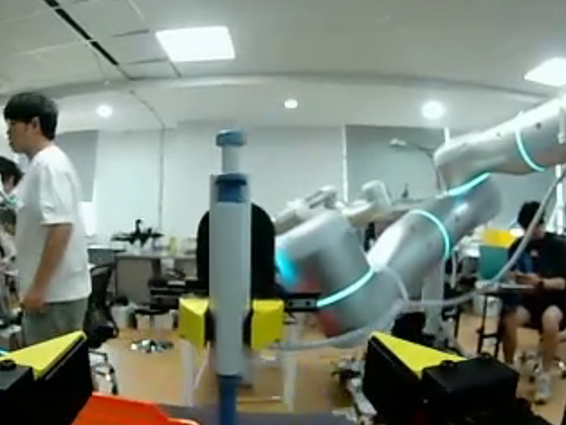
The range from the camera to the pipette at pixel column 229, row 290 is 21.1 centimeters.
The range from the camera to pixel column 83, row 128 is 511.6 centimeters.
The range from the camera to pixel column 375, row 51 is 324.2 centimeters.
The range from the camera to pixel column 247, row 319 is 21.9 centimeters.
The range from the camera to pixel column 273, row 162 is 527.7 centimeters.
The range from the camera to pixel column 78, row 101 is 387.9 centimeters.
